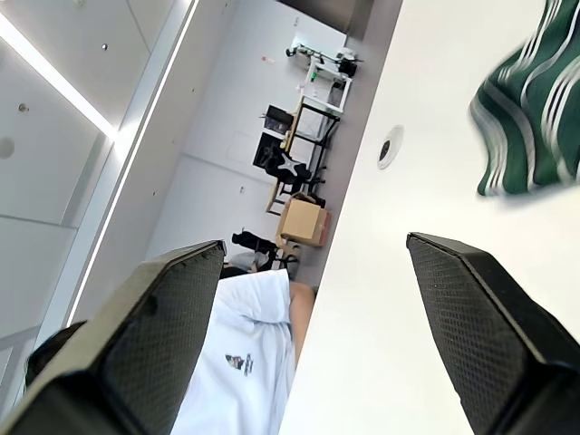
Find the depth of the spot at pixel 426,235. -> Approx. 9.3 centimetres
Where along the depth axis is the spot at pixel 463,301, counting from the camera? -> Approx. 6.6 centimetres
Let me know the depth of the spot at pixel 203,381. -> Approx. 64.4 centimetres
